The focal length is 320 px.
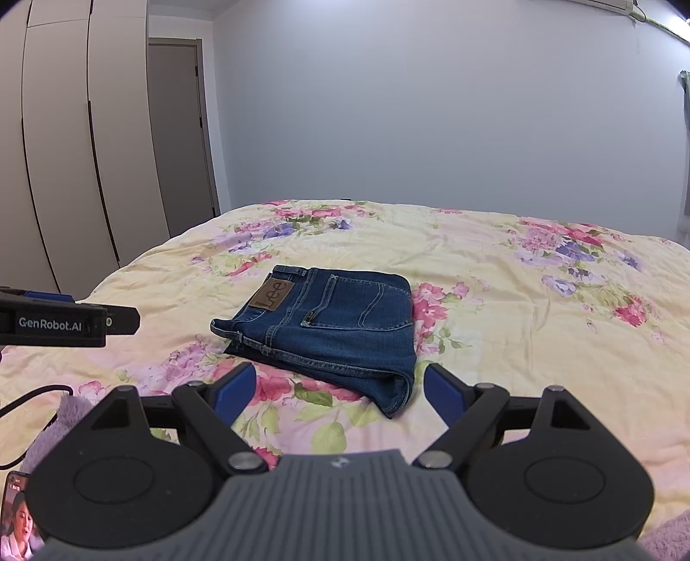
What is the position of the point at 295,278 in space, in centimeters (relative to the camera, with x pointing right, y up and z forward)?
(-7.9, 2.0, 56.3)

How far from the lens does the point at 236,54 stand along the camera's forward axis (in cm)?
230.6

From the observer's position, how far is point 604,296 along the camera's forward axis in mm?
475

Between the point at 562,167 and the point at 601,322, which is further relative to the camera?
the point at 562,167

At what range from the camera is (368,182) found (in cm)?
232.6

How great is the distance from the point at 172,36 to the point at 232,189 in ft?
5.698

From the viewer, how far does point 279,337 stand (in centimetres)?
41.7

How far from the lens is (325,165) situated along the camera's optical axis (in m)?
2.433

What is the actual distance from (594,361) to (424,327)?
27.6 centimetres

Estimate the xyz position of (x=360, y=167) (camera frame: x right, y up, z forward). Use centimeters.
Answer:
(14.5, 91.9, 230.3)

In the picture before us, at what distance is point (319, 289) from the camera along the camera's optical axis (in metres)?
0.537

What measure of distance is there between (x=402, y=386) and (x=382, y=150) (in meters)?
2.124

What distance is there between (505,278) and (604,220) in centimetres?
175.4

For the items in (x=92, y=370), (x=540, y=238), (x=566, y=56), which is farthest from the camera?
(x=566, y=56)

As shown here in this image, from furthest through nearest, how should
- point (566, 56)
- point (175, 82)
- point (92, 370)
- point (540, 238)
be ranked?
point (175, 82), point (566, 56), point (540, 238), point (92, 370)

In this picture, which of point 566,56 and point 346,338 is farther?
point 566,56

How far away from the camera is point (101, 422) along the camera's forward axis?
0.209 ft

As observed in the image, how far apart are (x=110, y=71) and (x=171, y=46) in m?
1.217

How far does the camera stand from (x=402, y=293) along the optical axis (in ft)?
1.739

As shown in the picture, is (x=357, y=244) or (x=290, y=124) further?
(x=290, y=124)

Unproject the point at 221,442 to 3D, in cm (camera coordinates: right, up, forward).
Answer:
(-2.6, -3.4, 6.2)

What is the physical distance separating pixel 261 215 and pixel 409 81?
5.116 feet

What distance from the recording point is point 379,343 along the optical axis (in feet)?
1.389
